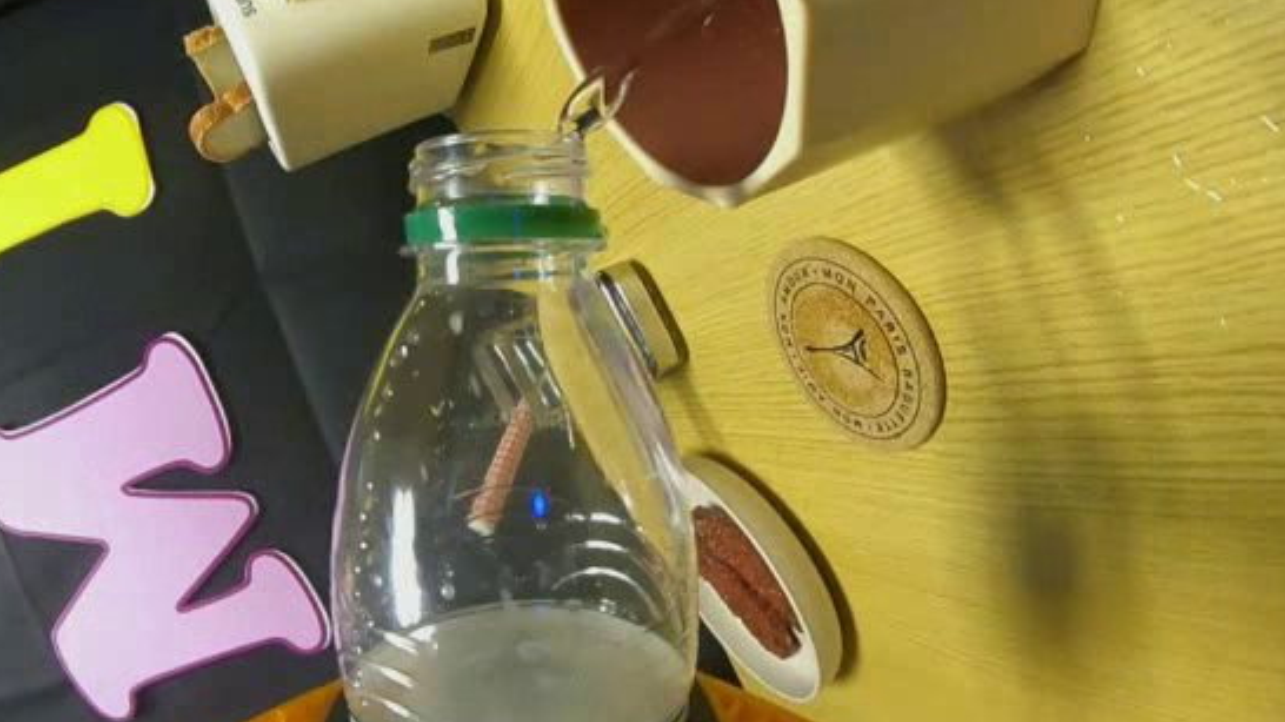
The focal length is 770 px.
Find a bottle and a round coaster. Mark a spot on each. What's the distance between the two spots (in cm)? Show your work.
Bottle: pixel (518, 626), depth ≈ 10.4 cm
Round coaster: pixel (853, 332), depth ≈ 28.1 cm
Difference across the image ≈ 13.9 cm
Depth difference = 28.1 - 10.4 = 17.7 cm
Total distance = sqrt(difference across the image^2 + depth difference^2) = sqrt(13.9^2 + 17.7^2) = 22.5 cm
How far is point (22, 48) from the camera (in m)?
0.729
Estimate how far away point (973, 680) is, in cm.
29.2
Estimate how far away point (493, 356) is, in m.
0.109
